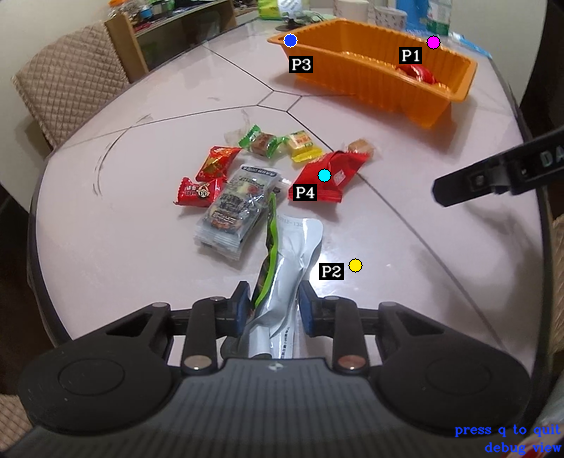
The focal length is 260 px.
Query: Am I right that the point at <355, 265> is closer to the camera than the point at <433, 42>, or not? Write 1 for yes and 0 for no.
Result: 1
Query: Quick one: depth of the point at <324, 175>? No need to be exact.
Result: 20 centimetres
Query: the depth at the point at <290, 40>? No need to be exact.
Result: 33 centimetres
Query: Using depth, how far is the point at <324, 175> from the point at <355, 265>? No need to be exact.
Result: 7 centimetres
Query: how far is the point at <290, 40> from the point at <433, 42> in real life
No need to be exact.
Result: 43 centimetres
